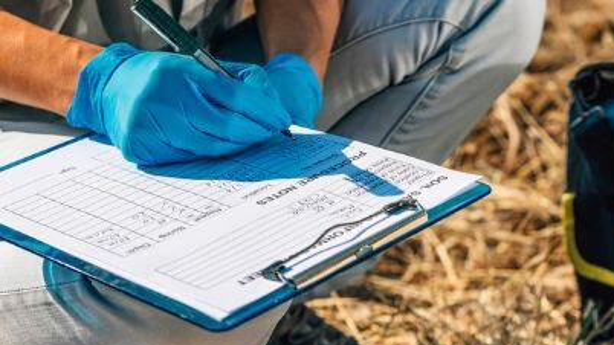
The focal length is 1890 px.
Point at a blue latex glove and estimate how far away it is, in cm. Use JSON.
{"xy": [173, 106], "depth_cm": 129.6}
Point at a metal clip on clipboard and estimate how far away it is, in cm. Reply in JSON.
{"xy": [353, 249], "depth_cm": 119.7}
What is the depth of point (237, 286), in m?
1.16
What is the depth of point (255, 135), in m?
1.33
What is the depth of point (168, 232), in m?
1.23
